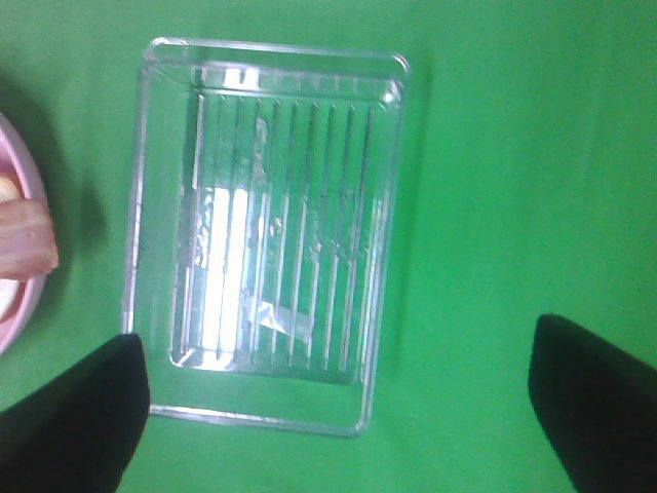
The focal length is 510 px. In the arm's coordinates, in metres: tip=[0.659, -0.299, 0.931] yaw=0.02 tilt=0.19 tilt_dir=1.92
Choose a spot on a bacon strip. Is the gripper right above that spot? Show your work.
Bacon strip: at (28, 249)
Going straight down, the gripper lands at: (340, 223)
Offset right in the image: about -0.167 m
Offset up in the image: about -0.011 m
Image right, in the arm's axes = (cos(yaw), sin(yaw)) = (cos(0.02), sin(0.02)) = (1.000, 0.020)
Image up, in the arm's axes = (-sin(yaw), cos(yaw)) = (-0.020, 1.000)
Move = offset right * image right + offset up * image up = -0.167 * (1.000, 0.020) + (-0.011) * (-0.020, 1.000) = (-0.167, -0.014) m
Goal = tip + move = (0.659, -0.299) + (-0.167, -0.014) = (0.492, -0.313) m
Distance to move = sqrt((-0.167)^2 + (-0.014)^2) = 0.168 m
Lined up (within 0.02 m)? 0.168 >= 0.02, so no
